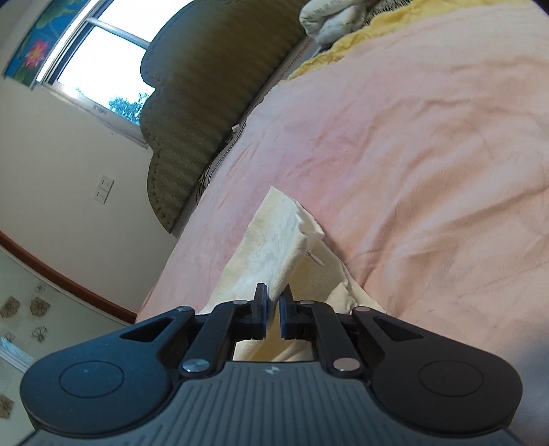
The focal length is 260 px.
3D distance between pixel (82, 194) and pixel (71, 112): 589 millimetres.
3D distance between pixel (473, 344) and pixel (437, 101): 173 millimetres.
3D distance between pixel (465, 256) and pixel (184, 115): 1594 millimetres.
estimated depth of pixel (465, 256): 99 millimetres.
farther object (pixel (437, 101) | pixel (473, 344)): Pixel (437, 101).
extra camera distance pixel (71, 112) compared to pixel (287, 433): 1125 millimetres.
